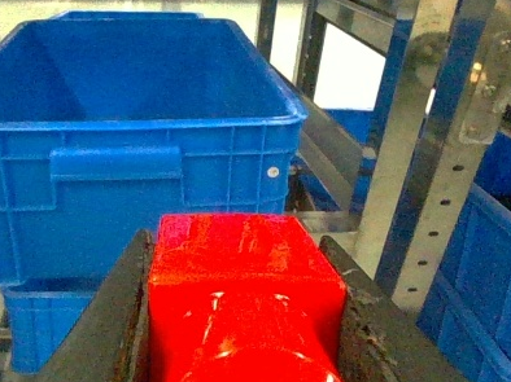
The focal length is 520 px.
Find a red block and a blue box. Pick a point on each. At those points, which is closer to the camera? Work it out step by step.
Red block: pixel (247, 299), depth ≈ 7.8 cm
Blue box: pixel (60, 180), depth ≈ 43.7 cm
Comparison: 7.8 < 43.7
Answer: red block
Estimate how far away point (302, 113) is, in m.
0.457
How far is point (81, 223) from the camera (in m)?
0.459
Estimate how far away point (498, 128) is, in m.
0.583
